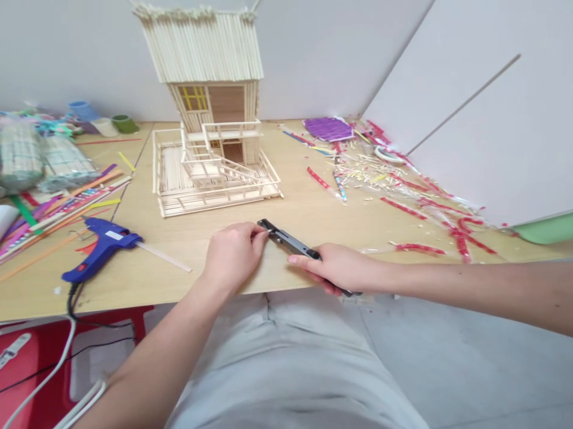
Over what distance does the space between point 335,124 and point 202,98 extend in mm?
441

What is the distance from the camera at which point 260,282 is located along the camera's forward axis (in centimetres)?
28.5

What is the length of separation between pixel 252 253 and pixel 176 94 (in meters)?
0.33

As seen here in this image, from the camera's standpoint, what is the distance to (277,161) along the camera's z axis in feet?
1.52

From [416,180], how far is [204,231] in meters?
0.51

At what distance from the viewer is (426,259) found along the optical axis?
1.138 ft

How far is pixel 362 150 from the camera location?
1.800 feet

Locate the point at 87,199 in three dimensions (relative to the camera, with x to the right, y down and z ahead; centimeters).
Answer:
(-37.5, -3.8, 30.8)

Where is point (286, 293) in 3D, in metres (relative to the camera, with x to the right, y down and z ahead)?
(-0.002, 0.238, 0.426)

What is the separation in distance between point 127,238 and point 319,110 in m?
0.72

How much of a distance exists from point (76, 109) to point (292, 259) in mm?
645

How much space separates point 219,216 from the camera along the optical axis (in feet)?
1.14

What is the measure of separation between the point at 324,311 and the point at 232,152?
0.51 metres

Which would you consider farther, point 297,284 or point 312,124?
point 312,124

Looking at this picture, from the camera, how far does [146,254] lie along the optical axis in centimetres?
27.3

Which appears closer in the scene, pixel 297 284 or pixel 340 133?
pixel 297 284

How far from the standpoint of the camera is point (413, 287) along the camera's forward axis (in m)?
0.19

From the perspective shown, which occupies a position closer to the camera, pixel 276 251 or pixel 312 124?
pixel 276 251

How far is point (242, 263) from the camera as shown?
0.23 m

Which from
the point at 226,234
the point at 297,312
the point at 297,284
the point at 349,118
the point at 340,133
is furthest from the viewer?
the point at 349,118

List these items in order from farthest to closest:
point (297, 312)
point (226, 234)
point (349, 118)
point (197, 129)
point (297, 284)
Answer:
point (349, 118)
point (297, 312)
point (197, 129)
point (297, 284)
point (226, 234)

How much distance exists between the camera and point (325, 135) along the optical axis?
55.5 centimetres

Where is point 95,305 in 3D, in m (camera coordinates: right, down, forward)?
(-0.257, 0.163, 0.222)
